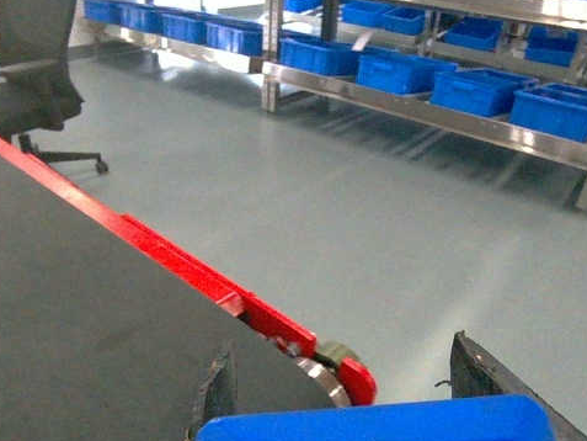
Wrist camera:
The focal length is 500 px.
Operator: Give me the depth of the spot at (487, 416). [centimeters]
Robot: 6.6
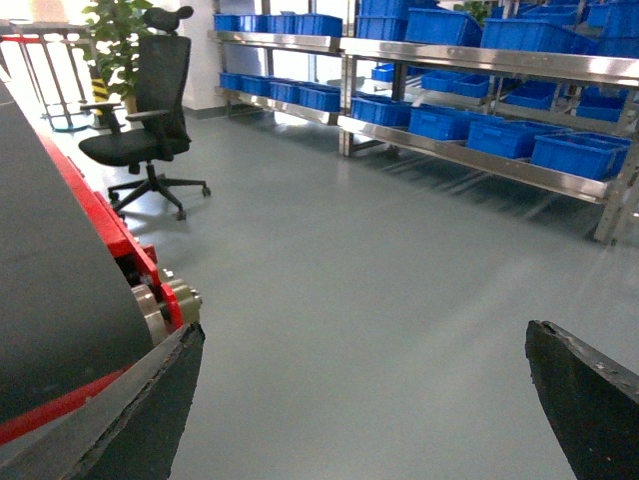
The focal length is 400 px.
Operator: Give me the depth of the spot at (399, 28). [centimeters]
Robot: 255.0
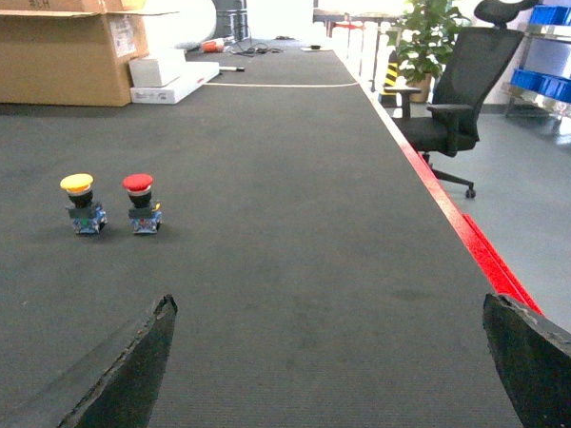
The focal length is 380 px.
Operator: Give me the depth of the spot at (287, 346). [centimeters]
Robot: 36.3
